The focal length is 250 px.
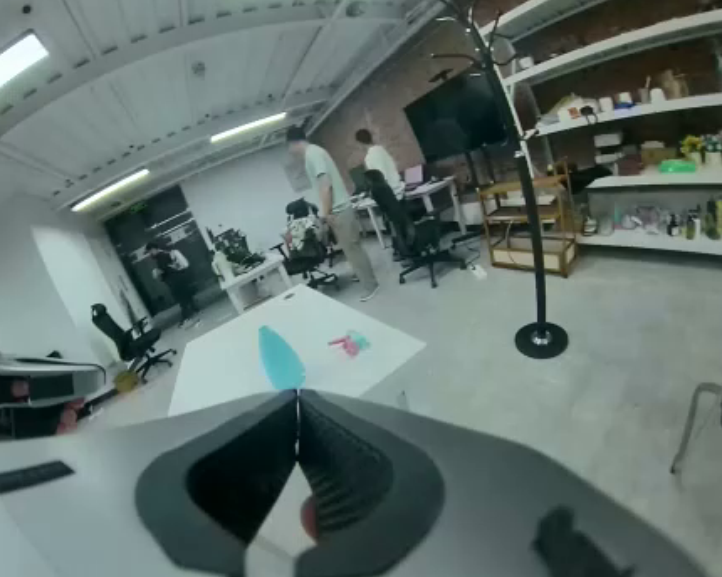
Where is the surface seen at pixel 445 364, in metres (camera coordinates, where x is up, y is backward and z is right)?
(-0.449, -1.500, 0.508)

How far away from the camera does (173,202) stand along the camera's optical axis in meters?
3.881

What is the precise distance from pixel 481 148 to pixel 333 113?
3.232m

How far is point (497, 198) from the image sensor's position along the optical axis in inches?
100.14

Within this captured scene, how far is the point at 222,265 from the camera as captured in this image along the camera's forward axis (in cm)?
195.2

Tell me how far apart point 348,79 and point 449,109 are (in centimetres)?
226.0

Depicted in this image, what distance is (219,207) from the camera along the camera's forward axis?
4272mm

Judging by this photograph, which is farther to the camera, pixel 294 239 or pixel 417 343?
pixel 294 239

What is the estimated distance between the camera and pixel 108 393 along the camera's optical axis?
2137 mm

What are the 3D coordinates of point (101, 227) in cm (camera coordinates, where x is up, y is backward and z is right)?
(113.6, -317.3, -491.7)

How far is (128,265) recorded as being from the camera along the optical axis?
3.621m

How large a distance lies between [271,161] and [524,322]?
5136 millimetres

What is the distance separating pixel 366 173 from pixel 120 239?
15.994 ft

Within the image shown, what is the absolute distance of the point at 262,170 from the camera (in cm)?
461.4

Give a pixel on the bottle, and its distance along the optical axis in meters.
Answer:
(281,354), 0.497 meters

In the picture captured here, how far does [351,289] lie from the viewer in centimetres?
300.2

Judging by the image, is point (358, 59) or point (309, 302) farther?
point (358, 59)

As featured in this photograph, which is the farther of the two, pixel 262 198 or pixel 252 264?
pixel 262 198
